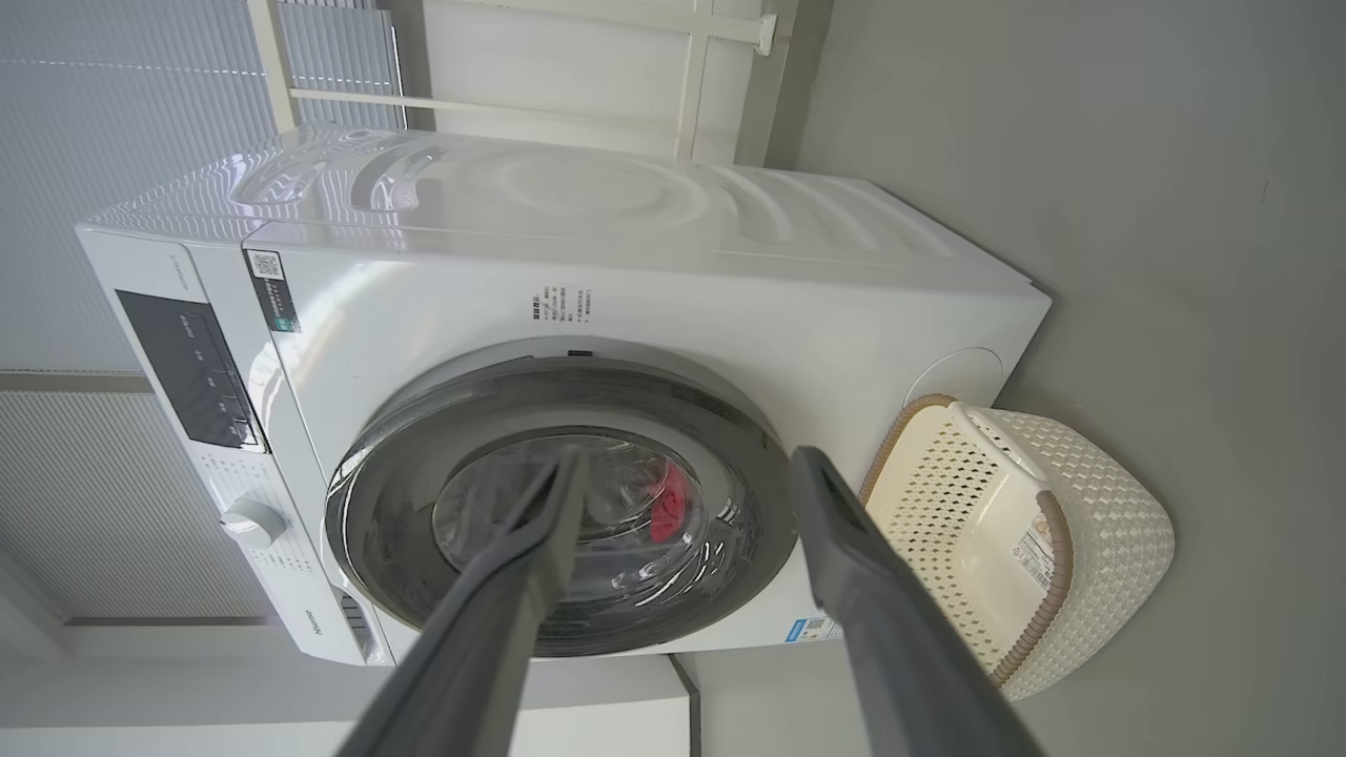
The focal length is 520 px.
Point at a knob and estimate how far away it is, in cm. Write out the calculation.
Pixel: (251, 519)
Edges: (232, 504), (274, 542)
Size in pixels = sqrt((274 - 232)^2 + (542 - 504)^2) = 57 px
True size ≈ 5.4 cm
Distance = focal length * true size / size in pixels = 520 * 5.4 / 57 = 49.3 cm
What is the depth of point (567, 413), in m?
0.438
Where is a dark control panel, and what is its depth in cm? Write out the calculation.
Pixel: (189, 368)
Edges: (162, 297), (234, 448)
Size in pixels = sqrt((234 - 162)^2 + (448 - 297)^2) = 167 px
True size ≈ 14.5 cm
Distance = focal length * true size / size in pixels = 520 * 14.5 / 167 = 45.1 cm
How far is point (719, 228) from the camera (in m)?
0.523
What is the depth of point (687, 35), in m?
1.174
